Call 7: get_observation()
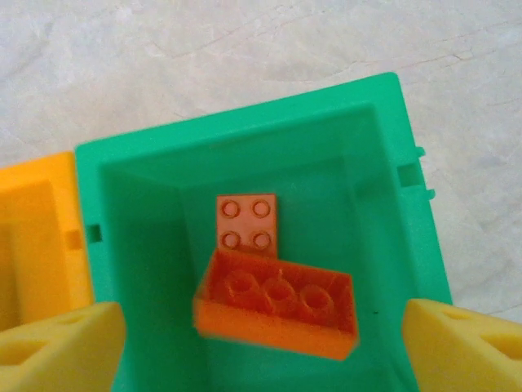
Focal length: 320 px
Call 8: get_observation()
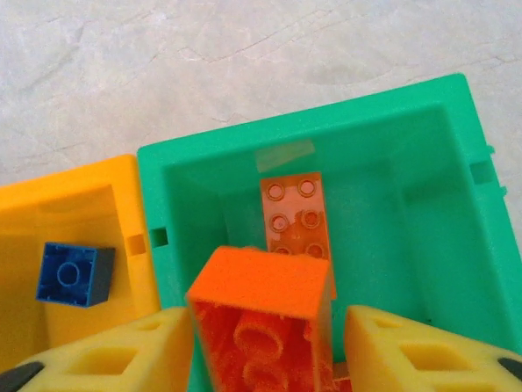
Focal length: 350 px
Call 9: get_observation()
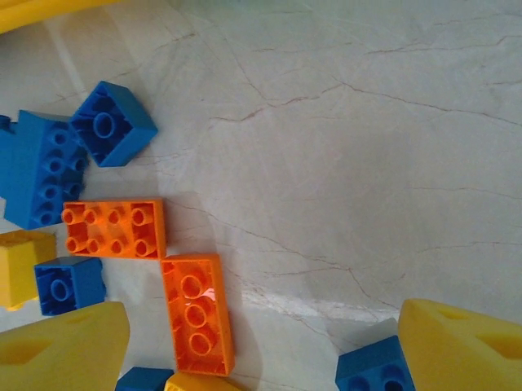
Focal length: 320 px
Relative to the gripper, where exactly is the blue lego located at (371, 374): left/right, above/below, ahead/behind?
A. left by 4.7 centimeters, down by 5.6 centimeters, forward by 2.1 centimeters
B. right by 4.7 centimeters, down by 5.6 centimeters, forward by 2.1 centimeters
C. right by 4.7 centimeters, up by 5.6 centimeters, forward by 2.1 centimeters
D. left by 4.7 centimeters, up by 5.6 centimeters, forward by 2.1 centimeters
B.
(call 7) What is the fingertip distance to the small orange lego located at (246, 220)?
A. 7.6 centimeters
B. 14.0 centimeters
A.
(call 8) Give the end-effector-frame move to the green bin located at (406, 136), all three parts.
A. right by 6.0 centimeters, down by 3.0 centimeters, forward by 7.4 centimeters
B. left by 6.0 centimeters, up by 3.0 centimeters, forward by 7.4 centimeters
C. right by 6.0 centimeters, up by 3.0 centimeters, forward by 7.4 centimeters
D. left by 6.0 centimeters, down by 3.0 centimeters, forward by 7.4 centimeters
C.
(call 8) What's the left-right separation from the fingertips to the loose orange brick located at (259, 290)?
Left by 0.2 centimeters.
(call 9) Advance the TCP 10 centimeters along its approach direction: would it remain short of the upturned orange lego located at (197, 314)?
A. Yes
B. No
B.
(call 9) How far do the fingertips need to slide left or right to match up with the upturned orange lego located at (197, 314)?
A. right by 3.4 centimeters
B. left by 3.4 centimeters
B.
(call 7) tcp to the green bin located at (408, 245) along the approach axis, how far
1.7 centimeters.
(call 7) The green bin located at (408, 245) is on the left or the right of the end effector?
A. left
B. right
B.
